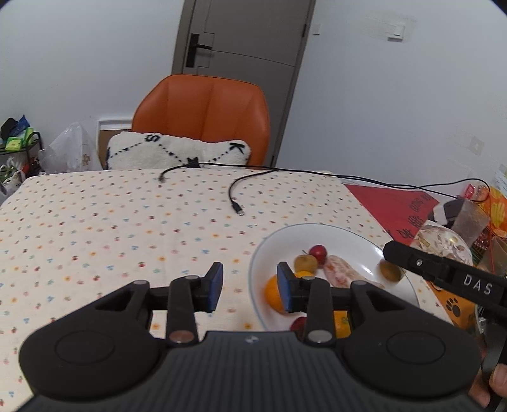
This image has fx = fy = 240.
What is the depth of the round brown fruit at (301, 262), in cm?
26.9
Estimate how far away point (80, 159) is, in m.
1.110
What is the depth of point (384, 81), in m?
0.821
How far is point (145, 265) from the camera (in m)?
0.240
